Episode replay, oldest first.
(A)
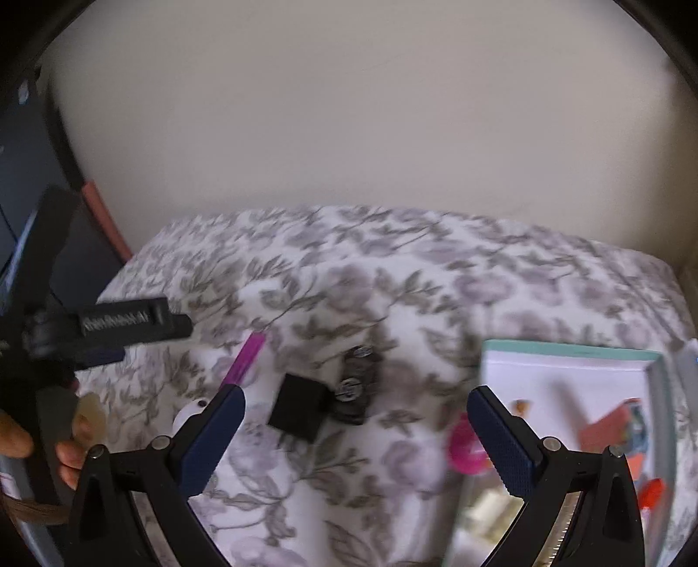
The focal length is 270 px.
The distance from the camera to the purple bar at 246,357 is 0.26 meters.
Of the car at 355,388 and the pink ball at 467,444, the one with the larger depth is the car.
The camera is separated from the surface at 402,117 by 0.32 meters.
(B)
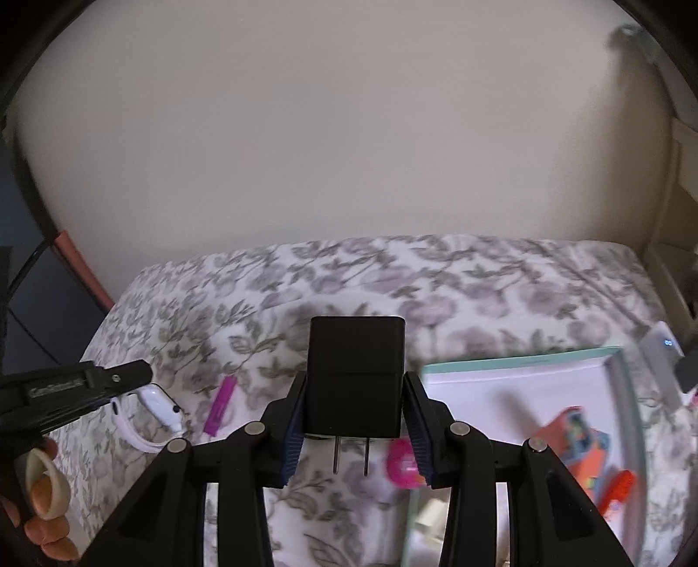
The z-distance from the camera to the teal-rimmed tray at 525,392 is 0.21 meters.
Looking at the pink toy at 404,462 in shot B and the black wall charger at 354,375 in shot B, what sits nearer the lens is the black wall charger.
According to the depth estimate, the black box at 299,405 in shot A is 0.20 meters from the camera.
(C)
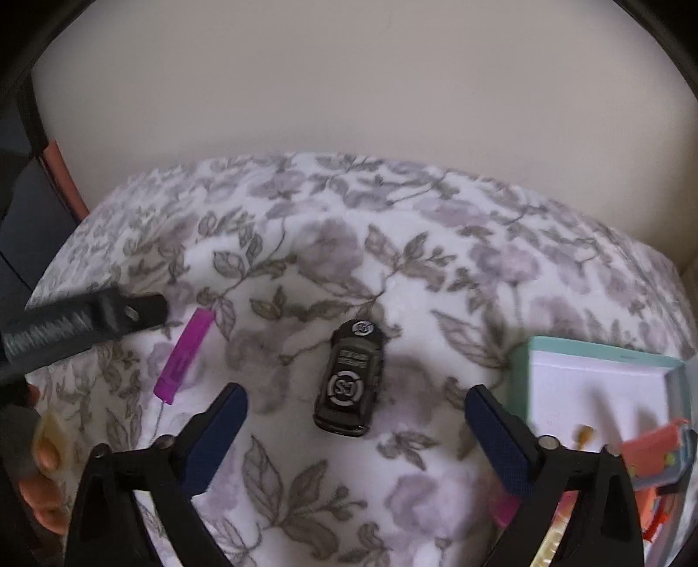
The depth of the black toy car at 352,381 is 0.14 meters.
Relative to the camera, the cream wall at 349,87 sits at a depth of 0.26 meters.
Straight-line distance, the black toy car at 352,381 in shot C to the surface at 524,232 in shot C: 0.22 meters.
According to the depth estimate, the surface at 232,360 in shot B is 0.33 meters from the camera.
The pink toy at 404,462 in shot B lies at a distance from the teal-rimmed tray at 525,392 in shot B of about 0.15 meters.
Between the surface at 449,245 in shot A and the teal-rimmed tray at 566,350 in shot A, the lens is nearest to the teal-rimmed tray at 566,350 in shot A.
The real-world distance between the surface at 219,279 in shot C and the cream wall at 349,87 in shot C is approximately 0.29 meters.
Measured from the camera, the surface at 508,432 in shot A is 0.07 meters away.
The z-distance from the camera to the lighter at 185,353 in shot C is 0.17 meters.
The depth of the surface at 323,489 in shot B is 0.20 meters.
